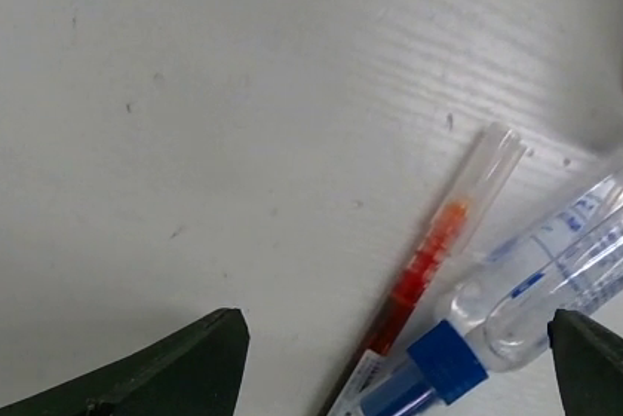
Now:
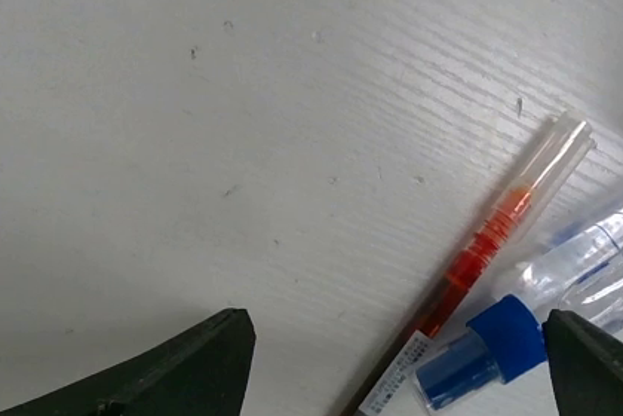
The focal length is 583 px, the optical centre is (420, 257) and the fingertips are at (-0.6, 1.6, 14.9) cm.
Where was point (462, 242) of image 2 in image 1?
[404, 260]
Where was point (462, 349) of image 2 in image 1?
[401, 378]
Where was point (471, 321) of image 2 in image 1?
[410, 346]
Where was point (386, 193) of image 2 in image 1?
[327, 219]
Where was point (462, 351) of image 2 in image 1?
[401, 379]
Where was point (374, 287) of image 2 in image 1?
[325, 308]
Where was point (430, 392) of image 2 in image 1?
out of view
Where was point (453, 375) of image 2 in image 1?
[394, 402]
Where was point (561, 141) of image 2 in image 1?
[492, 153]
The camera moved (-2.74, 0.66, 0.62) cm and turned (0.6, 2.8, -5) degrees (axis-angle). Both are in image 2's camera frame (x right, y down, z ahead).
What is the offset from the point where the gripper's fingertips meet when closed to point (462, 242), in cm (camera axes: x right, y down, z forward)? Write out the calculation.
Same point in image 1: (404, 260)
Lens distortion: small
Corrected for the turn = (404, 260) rotated by (-0.6, -2.8, 5) degrees = (375, 263)
Shift in x = 375 - 462 = -87 px
Pixels from centre = 375 - 420 = -45 px
Depth = (focal length × move right - pixels from centre × move ahead) / shift = (583 × (-2.74) - (-45) × 0.62) / (-87) = (-1597.42 - (-27.9)) / (-87) = -1569.52 / (-87) = 18.0 cm
Right of the camera = (x - centre x) × depth / focal length = (462 - 420) × 18.0 / 583 = 1.3 cm
Down from the camera = (y - centre y) × depth / focal length = (242 - 257) × 18.0 / 583 = -0.5 cm
From the fingertips = (right, down, depth) - fingertips = (1.3, -0.5, 18.0) - (-0.6, 1.6, 14.9) = (1.9, -2.1, 3.1) cm
If I closed now, would that point be between the fingertips? no
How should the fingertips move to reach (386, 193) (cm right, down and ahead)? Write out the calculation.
Same point in image 1: (327, 219)
Lens distortion: small
Corrected for the turn = (327, 219) rotated by (-0.6, -2.8, 5) degrees = (301, 216)
Shift in x = 301 - 386 = -85 px
Pixels from centre = 301 - 420 = -119 px
Depth = (focal length × move right - pixels from centre × move ahead) / shift = (583 × (-2.74) - (-119) × 0.62) / (-85) = (-1597.42 - (-73.78)) / (-85) = -1523.64 / (-85) = 17.9 cm
Right of the camera = (x - centre x) × depth / focal length = (386 - 420) × 17.9 / 583 = -1.0 cm
Down from the camera = (y - centre y) × depth / focal length = (193 - 257) × 17.9 / 583 = -2.0 cm
From the fingertips = (right, down, depth) - fingertips = (-1.0, -2.0, 17.9) - (-0.6, 1.6, 14.9) = (-0.4, -3.6, 3.0) cm
If I closed now, would that point be between the fingertips? no
